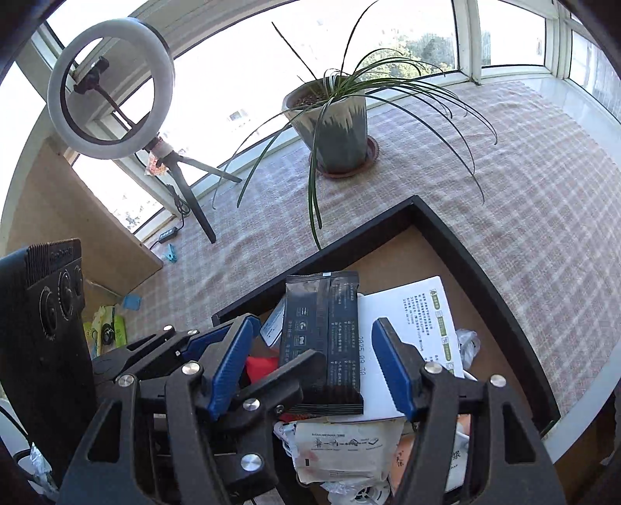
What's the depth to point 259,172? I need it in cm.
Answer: around 48.3 cm
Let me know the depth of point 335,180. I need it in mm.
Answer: around 402 mm
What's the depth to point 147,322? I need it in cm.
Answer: around 41.2 cm
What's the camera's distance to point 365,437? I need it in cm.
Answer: around 15.4 cm
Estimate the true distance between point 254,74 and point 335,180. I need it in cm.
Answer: around 28.7 cm
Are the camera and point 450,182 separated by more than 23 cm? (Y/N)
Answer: Y
